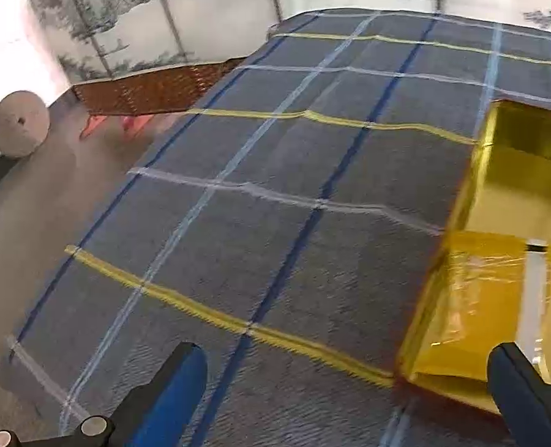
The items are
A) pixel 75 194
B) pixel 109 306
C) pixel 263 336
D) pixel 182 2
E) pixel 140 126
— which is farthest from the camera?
pixel 140 126

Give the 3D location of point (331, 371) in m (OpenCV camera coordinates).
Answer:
(0.029, 0.081, 0.195)

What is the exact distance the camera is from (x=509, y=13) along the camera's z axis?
0.766 m

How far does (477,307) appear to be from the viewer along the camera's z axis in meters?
0.175

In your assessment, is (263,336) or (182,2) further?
(182,2)

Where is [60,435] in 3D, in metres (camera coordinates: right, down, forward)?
(-0.163, 0.145, 0.208)

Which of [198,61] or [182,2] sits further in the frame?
[198,61]

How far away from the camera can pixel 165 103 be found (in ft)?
5.499

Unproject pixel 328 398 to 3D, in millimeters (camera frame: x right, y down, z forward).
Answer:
(26, 93, 185)

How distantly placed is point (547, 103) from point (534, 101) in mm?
15

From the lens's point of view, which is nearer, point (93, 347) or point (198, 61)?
point (93, 347)

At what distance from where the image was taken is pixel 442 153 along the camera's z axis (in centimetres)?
28.7

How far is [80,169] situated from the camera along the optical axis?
1830 mm

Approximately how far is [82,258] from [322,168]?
9.17 inches

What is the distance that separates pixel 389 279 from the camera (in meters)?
0.224

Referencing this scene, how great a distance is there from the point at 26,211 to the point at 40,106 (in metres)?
0.947

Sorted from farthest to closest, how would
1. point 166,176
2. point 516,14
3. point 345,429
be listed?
point 516,14 → point 166,176 → point 345,429

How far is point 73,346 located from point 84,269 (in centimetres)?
7.7

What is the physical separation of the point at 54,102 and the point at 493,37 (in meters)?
2.986

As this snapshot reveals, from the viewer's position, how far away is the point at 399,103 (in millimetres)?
350

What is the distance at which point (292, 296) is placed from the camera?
0.770ft

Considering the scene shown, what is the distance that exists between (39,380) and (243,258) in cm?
20.0

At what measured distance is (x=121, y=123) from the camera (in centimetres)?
202.9
